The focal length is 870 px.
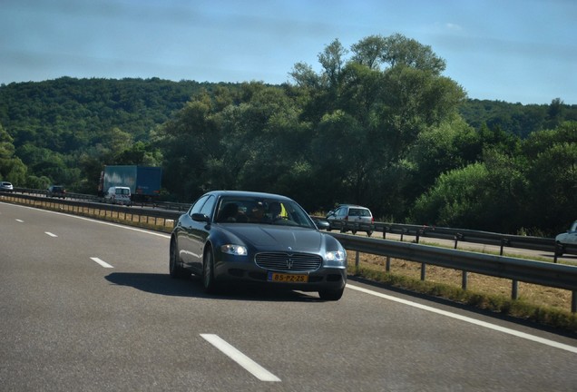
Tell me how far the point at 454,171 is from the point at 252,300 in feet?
164

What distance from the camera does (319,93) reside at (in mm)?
76312

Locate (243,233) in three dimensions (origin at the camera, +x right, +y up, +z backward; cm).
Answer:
(-59, -49, -1139)

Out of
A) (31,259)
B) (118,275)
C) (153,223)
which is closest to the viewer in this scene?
(118,275)

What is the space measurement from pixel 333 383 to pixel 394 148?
60.9 meters

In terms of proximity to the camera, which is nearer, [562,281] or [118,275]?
[562,281]

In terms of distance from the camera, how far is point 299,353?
7184mm

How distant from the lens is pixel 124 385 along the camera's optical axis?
5691mm

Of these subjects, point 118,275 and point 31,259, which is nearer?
point 118,275

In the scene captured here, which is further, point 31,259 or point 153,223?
point 153,223

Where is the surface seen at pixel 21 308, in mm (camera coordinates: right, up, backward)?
(-2847, -1204, -9250)

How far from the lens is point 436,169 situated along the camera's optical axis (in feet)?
211

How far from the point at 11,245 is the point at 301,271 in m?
10.5

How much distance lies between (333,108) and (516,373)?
67588mm

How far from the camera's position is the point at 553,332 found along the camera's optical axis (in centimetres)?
928

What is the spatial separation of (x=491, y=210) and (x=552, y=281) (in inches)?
1675

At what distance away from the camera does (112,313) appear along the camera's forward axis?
9125 mm

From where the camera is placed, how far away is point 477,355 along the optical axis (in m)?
7.48

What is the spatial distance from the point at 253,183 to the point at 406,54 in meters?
17.6

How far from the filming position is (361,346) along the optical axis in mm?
7664

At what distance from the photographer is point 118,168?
7794 centimetres

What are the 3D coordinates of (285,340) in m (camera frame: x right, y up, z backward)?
(-0.03, -1.30, -7.80)

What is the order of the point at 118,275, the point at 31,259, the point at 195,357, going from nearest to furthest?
the point at 195,357
the point at 118,275
the point at 31,259
